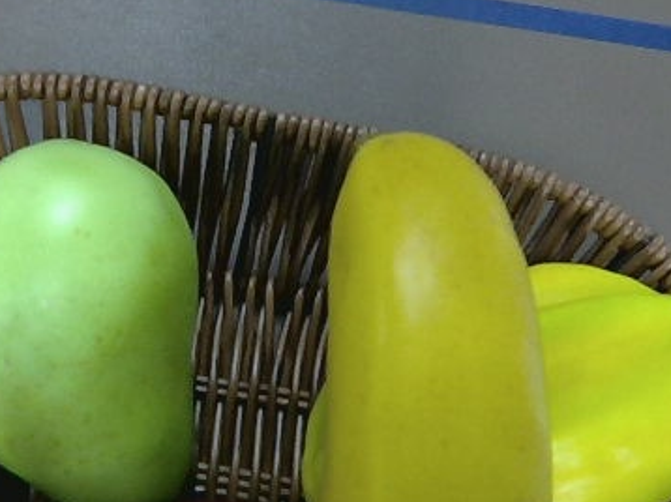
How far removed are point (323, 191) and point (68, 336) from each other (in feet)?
0.284

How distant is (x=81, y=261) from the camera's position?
17.4 cm

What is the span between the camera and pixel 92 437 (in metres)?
0.184

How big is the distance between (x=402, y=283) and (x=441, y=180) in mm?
23

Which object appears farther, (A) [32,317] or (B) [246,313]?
(B) [246,313]

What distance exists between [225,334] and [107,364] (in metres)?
0.068

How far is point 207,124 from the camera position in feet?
0.748

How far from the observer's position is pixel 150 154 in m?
0.230

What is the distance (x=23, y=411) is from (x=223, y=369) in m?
0.074

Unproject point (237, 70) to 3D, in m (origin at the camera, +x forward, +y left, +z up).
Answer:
(0.280, 0.032, 0.058)

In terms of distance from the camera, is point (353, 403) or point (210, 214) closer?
point (353, 403)

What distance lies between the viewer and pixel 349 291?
14.1cm

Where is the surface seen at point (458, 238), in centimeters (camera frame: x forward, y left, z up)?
(13.9, -2.0, 0.2)

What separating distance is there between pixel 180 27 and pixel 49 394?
0.482 ft

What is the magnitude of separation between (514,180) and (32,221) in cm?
12.6

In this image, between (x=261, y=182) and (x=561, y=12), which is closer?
(x=261, y=182)

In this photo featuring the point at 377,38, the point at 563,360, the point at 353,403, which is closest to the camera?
the point at 353,403

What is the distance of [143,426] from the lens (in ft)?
0.627

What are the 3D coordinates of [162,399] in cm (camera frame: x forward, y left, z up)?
(19.4, 3.9, -3.4)

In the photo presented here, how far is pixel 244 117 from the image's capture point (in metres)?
0.225

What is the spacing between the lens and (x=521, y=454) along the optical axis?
12.9cm

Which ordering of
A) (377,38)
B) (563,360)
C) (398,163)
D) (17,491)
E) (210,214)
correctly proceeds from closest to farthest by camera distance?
(398,163), (563,360), (17,491), (210,214), (377,38)

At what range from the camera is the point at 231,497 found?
0.758ft
